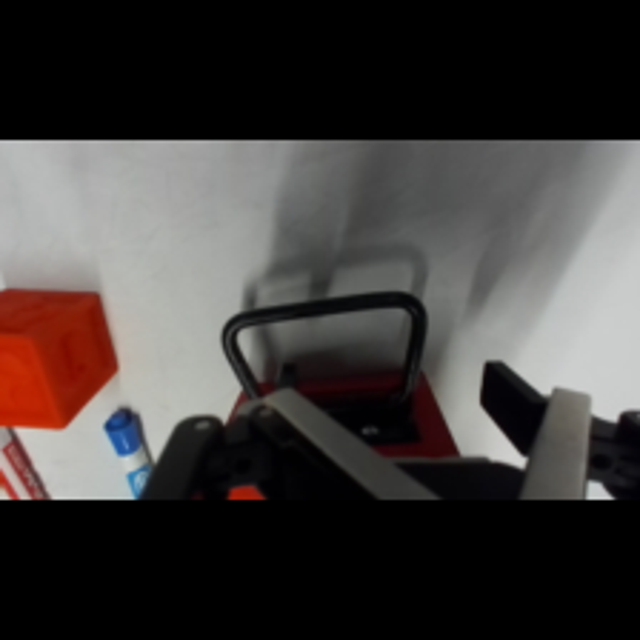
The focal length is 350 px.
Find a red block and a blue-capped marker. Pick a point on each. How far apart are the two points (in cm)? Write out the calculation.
Red block: pixel (55, 350), depth ≈ 17.4 cm
Blue-capped marker: pixel (124, 430), depth ≈ 23.3 cm
Offset in the image plane ≈ 5.8 cm
Depth offset = 23.3 − 17.4 = 5.9 cm
Straight-line distance = √(offset in the image plane² + depth offset²) = √(5.8² + 5.9²) = 8.3 cm
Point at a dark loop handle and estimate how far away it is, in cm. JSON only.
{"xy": [407, 304], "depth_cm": 16.1}
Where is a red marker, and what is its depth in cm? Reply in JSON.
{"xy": [21, 481], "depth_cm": 26.1}
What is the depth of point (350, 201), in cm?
17.7
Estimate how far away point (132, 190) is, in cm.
17.7
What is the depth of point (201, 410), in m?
0.241
